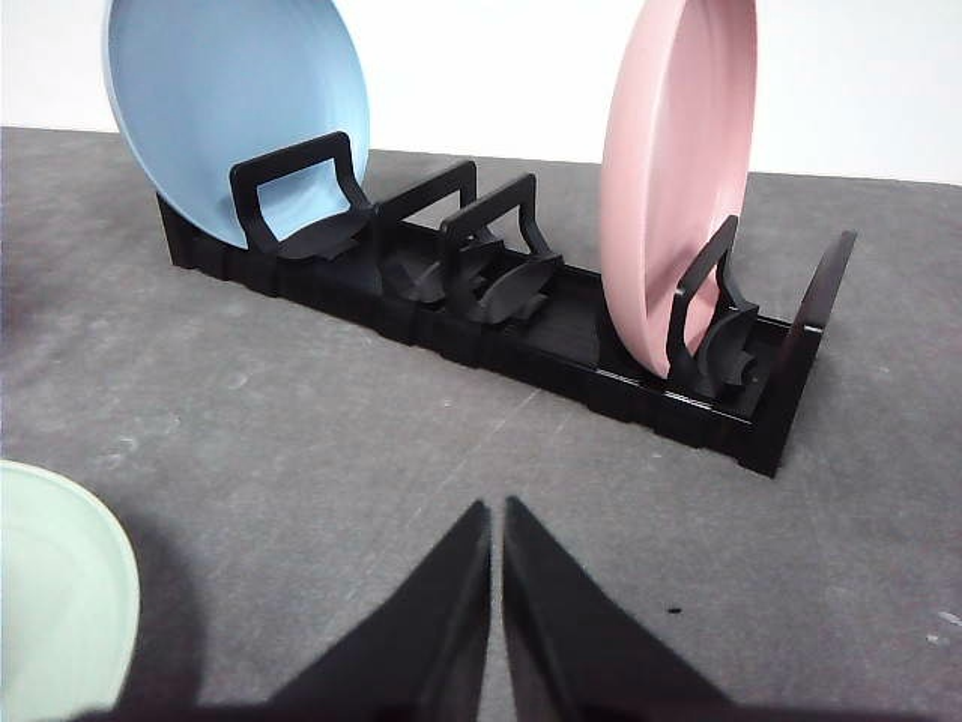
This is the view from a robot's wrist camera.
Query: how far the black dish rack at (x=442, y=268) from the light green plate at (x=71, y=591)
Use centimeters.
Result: 21.8
